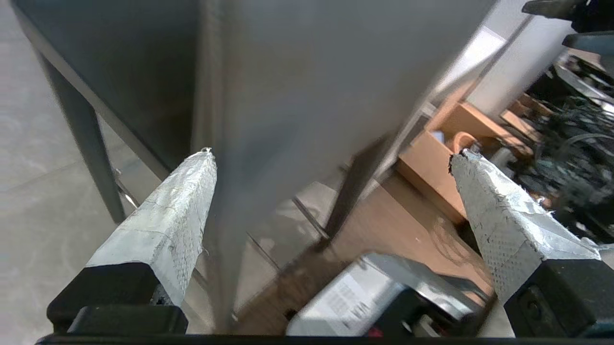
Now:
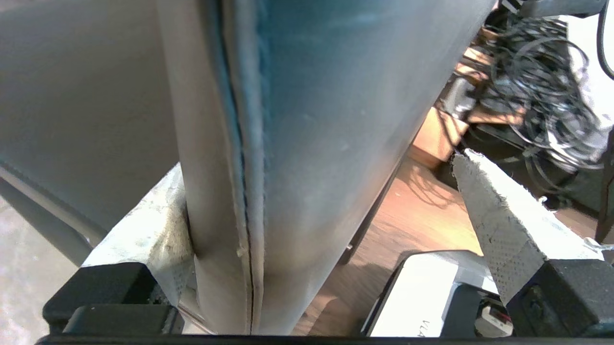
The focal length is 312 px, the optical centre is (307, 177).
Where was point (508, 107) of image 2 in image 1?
[544, 188]
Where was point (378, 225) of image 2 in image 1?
hidden
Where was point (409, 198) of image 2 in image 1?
[428, 247]
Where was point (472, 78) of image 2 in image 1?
[517, 150]
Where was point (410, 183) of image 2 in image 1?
[432, 233]
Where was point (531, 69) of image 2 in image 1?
[577, 158]
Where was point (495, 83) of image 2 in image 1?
[537, 162]
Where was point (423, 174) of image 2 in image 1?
[446, 227]
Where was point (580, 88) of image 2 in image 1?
out of view
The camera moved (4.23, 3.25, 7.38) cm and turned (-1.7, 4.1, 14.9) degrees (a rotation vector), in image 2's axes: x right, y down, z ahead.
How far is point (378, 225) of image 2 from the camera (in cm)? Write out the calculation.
Match in image 1: hidden, so can't triangulate
Depth by eye ≈ 91.4 cm
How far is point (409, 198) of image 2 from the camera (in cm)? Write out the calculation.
Match in image 1: (428, 247)
Lens distortion: small
With the camera's turn undone = (428, 247) rotated by (1.7, -4.1, -14.9) degrees = (415, 206)
Disparity in y = 206 - 198 = 8 px, too small to triangulate
Depth by eye ≈ 100.6 cm
